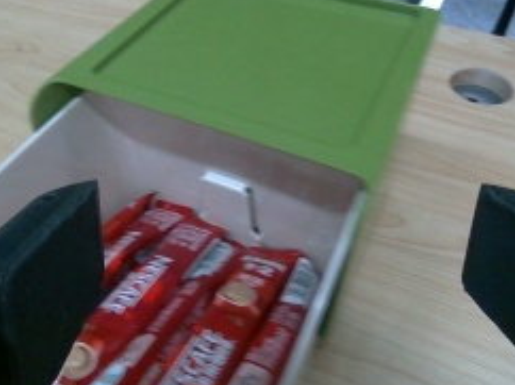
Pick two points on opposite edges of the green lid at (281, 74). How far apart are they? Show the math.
Actual span ≈ 13.7 cm
Opposite edges: (99, 41), (404, 97)
Span in pixels = √((404 − 99)² + (97 − 41)²) = 310 px
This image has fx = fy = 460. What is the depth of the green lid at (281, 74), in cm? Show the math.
Distance from the camera = focal length × actual span ÷ span in pixels = 460 × 13.7 ÷ 310 = 20.3 cm
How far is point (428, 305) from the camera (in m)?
0.258
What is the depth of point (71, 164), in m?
0.211
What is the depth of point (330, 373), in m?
0.236
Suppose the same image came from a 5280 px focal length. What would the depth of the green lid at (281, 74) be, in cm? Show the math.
Distance from the camera = focal length × actual span ÷ span in pixels = 5280 × 13.7 ÷ 310 = 233.3 cm
